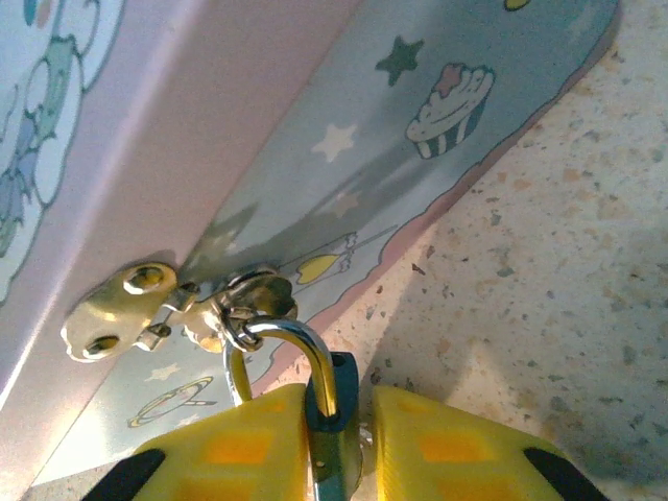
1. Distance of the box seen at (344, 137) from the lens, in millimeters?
63 millimeters
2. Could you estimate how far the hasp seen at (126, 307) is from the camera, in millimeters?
65 millimeters
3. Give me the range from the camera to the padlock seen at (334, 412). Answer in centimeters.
7.8 centimeters
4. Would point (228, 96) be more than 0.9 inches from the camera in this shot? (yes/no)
yes
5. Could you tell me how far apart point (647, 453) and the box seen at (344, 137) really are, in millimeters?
75 millimeters
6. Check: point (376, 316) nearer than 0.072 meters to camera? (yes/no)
no
